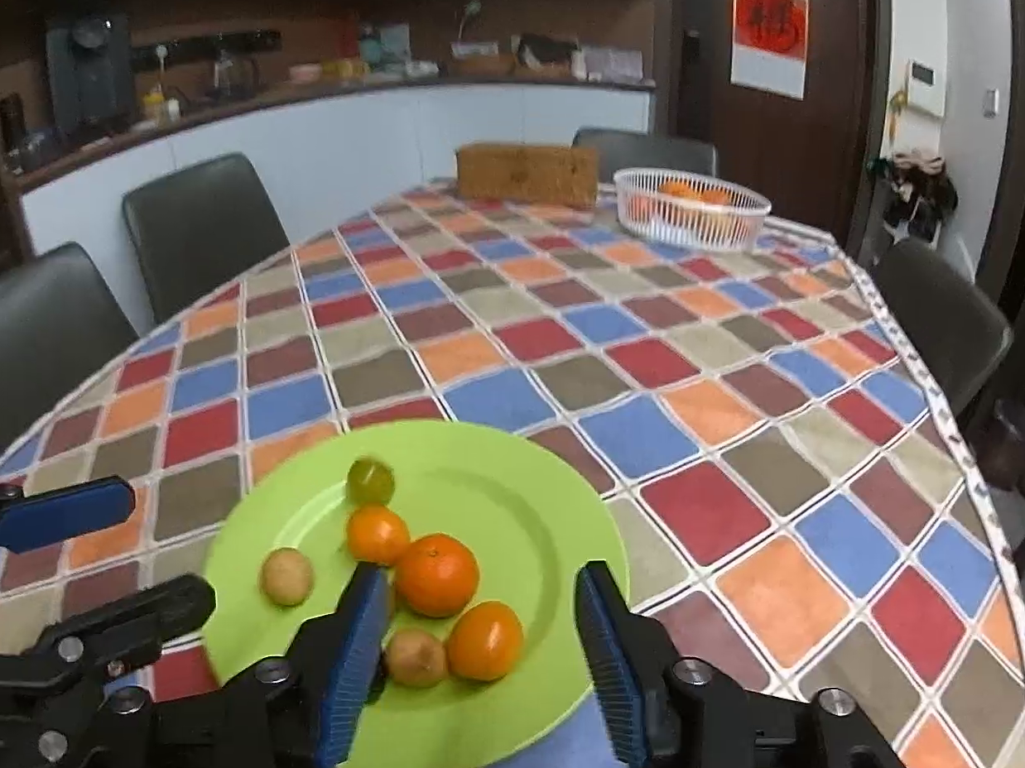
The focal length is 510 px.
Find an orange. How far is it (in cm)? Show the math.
Position in the image: (439, 569)
Endpoints: (408, 604), (465, 547)
Apparent size = √((465 − 408)² + (604 − 547)²) = 81 px
Physical size ≈ 3.7 cm
Depth = focal length × physical size / apparent size = 510 × 3.7 / 81 = 23.3 cm
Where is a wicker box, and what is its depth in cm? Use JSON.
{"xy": [489, 170], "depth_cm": 82.0}
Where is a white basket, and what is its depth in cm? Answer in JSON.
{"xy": [729, 223], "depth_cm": 64.6}
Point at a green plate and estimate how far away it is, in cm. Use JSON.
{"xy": [526, 514], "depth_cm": 28.0}
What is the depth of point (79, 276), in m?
0.649
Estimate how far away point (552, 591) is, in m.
0.240
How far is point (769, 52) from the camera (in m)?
1.403
